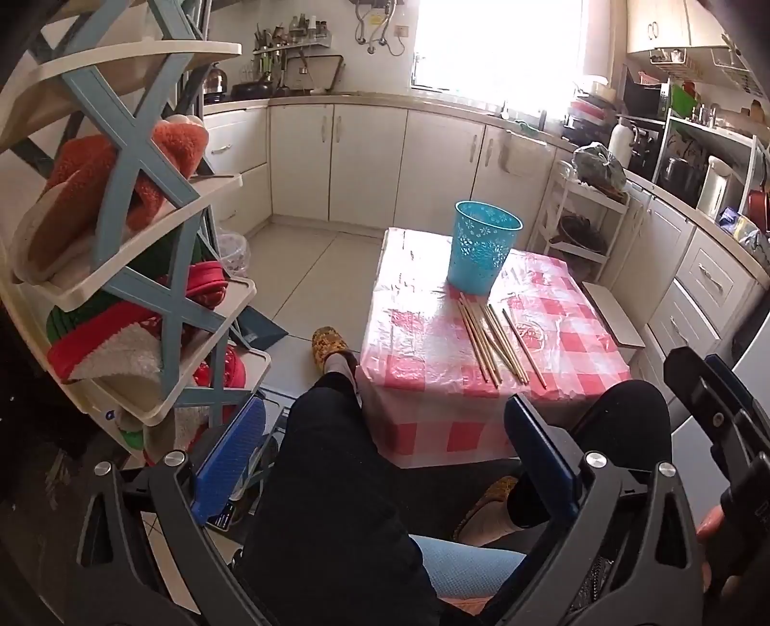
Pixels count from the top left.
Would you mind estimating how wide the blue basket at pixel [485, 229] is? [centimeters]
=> It measures about 11.0 centimeters.
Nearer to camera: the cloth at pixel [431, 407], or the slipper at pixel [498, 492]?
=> Pretty sure it's the cloth.
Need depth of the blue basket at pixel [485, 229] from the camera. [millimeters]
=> About 496 millimeters.
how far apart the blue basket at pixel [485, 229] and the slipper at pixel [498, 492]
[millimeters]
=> Roughly 535 millimeters.
